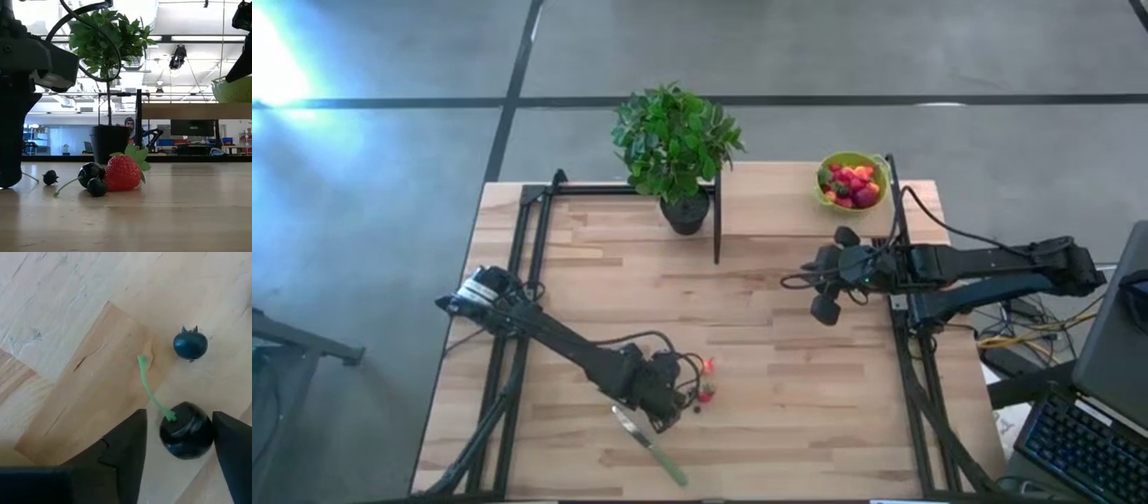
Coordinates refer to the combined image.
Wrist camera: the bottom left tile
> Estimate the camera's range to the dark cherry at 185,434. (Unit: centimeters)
about 9.3 centimeters
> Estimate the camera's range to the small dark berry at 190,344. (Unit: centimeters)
about 9.8 centimeters
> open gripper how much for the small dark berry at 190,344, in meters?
about 0.014 meters
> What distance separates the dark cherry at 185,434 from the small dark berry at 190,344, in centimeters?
about 3.8 centimeters
